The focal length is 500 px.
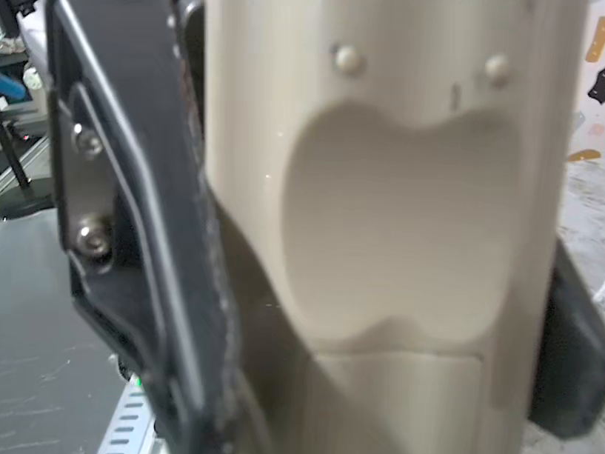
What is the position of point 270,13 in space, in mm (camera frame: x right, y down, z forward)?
(-4, -23, 59)

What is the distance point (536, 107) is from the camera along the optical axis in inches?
2.40

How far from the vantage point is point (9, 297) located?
59.9cm

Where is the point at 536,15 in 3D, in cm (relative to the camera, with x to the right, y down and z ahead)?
(2.7, -2.3, 5.9)

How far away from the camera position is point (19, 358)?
20.08 inches

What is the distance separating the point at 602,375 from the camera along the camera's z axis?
0.231ft

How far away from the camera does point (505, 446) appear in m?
0.068

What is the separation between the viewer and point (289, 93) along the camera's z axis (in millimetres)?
59

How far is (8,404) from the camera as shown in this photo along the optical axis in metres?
0.466

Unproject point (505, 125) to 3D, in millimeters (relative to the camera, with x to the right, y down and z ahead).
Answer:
(24, -11, 60)

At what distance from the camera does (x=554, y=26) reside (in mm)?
60

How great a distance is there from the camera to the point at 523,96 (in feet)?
0.198
